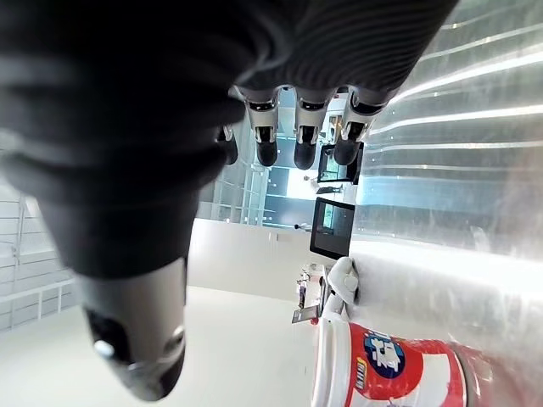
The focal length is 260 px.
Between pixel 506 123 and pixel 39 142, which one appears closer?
pixel 39 142

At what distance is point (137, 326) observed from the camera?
0.064 meters

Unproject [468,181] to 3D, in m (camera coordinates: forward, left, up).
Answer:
(0.220, -0.175, 0.027)

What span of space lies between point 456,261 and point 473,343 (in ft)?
0.216

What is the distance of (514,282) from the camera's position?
0.160 metres

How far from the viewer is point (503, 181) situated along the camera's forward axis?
18.3 cm

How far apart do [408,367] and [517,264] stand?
0.314 feet

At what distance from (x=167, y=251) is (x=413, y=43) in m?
0.085

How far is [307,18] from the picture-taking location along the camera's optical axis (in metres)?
0.059

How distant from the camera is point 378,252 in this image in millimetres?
418

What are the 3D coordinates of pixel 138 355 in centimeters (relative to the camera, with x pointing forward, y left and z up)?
(6.6, 3.3, -3.7)

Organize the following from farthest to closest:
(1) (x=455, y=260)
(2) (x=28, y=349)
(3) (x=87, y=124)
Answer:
1. (2) (x=28, y=349)
2. (1) (x=455, y=260)
3. (3) (x=87, y=124)

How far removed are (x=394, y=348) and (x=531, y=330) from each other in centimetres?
7.5

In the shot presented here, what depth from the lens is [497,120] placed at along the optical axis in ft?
0.642

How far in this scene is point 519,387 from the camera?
0.458 feet

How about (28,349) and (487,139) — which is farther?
(28,349)

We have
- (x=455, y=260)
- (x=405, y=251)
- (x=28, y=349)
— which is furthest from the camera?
(x=28, y=349)

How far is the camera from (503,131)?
0.189 meters

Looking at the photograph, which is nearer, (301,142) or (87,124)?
(87,124)

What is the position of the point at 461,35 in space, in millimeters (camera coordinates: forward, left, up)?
(254, -197, 179)

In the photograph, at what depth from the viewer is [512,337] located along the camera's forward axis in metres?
0.155

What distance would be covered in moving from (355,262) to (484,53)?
43.1cm

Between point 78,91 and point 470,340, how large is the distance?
26.4 centimetres
